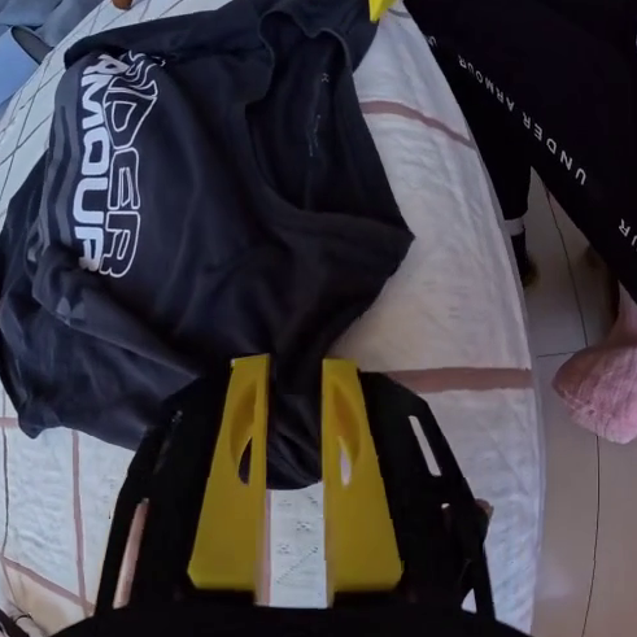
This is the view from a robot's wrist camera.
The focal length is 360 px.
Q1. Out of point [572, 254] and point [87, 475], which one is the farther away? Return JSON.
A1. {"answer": "point [572, 254]"}

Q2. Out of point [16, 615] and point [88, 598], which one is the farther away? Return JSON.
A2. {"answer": "point [16, 615]"}

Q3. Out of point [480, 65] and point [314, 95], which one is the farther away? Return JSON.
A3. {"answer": "point [480, 65]"}

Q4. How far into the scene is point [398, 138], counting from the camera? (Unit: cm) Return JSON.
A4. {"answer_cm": 22.9}

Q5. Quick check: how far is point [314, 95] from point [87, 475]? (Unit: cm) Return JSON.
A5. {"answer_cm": 34.6}

